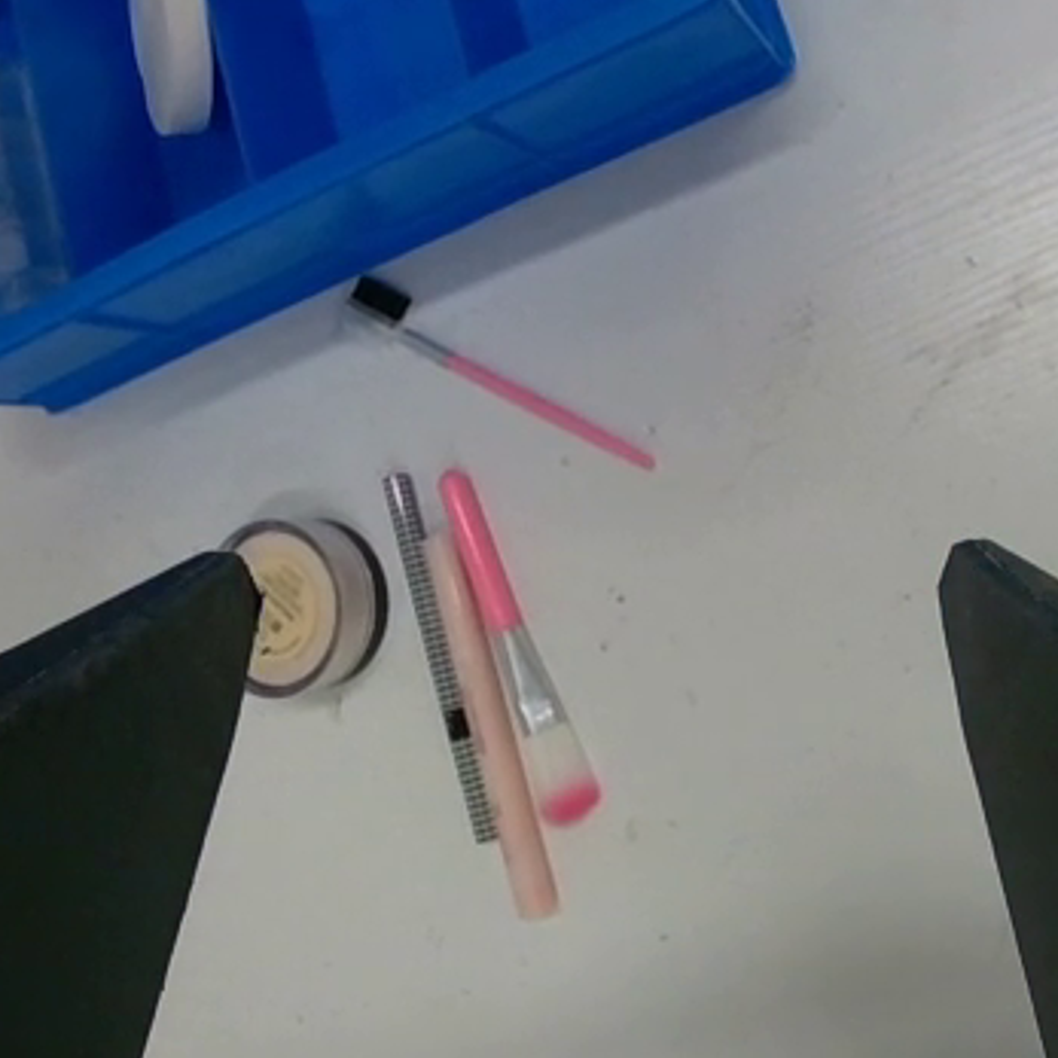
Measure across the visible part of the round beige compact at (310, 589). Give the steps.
Real span ≈ 5.9 cm
Edge pixels: (302, 518), (322, 691)
Apparent span = √((322 - 302)² + (691 - 518)²) = 174 px
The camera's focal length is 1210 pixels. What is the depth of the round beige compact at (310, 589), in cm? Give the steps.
Depth = focal length · real span / apparent span = 1210 · 5.9 / 174 = 41.0 cm
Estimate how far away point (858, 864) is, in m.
0.362
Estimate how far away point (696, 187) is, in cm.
39.4
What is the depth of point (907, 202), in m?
0.367
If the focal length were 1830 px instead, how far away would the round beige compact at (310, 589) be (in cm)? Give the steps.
Depth = focal length · real span / apparent span = 1830 · 5.9 / 174 = 62.1 cm
